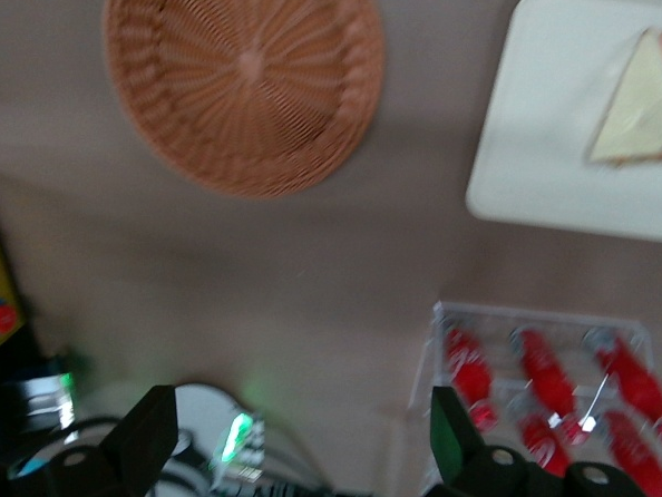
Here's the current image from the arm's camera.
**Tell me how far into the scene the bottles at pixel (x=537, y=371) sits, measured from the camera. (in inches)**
22.6

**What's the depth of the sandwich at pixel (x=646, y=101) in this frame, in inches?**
19.6

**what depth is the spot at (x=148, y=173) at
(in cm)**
58.2

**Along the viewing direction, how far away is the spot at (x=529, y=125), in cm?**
51.8

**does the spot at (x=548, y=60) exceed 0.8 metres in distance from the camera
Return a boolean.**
False

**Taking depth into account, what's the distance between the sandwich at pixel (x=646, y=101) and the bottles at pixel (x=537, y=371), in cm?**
35.8

